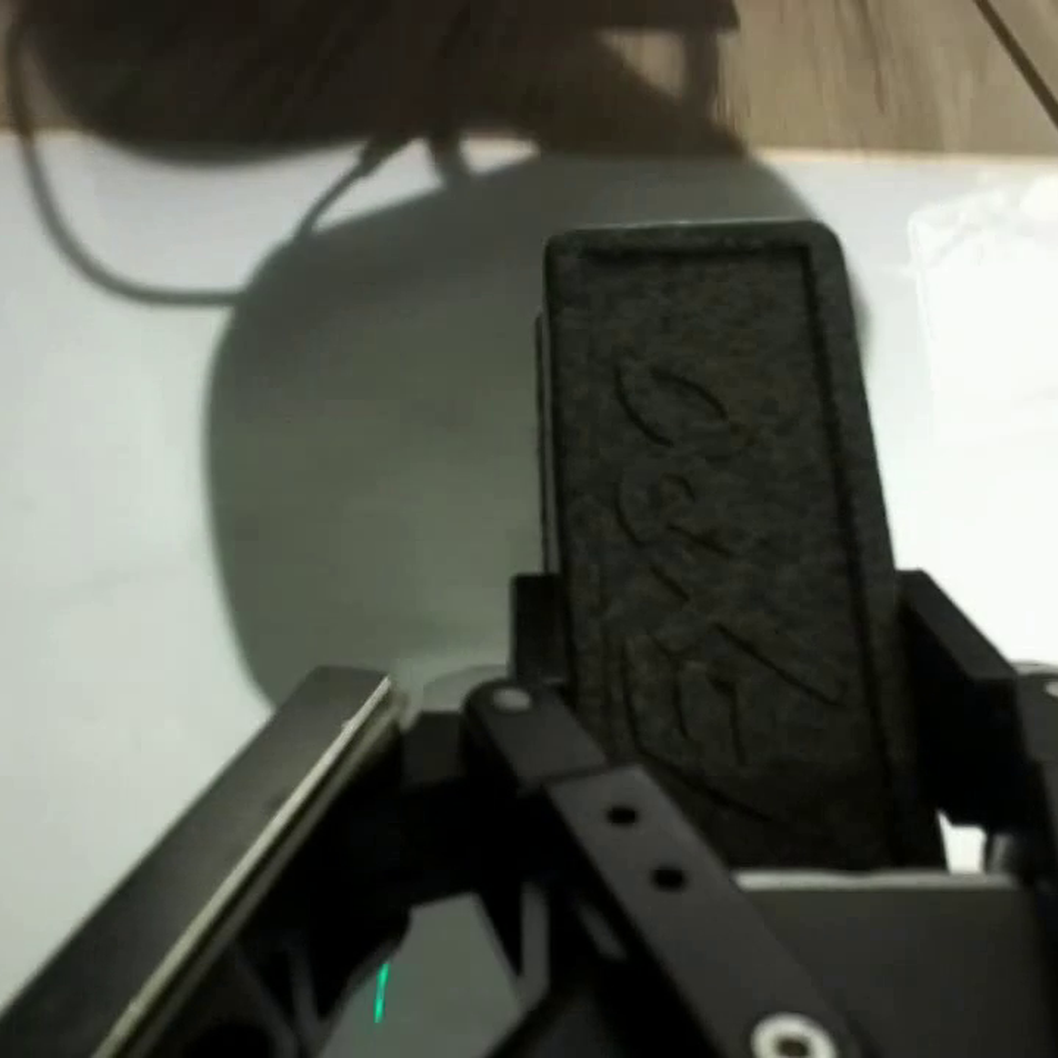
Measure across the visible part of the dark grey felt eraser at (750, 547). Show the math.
Physical size ≈ 4.7 cm
Edge pixels: (562, 578), (886, 526)
Size in the image = √((886 − 562)² + (578 − 526)²) = 328 px
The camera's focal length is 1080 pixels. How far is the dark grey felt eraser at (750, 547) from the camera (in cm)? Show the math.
Distance from the camera = focal length × physical size ÷ size in the image = 1080 × 4.7 ÷ 328 = 15.5 cm
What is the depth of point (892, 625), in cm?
14.9
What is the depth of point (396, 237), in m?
0.511
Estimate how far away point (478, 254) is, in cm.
49.8
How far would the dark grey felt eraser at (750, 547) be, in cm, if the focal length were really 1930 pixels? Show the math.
Distance from the camera = focal length × physical size ÷ size in the image = 1930 × 4.7 ÷ 328 = 27.7 cm
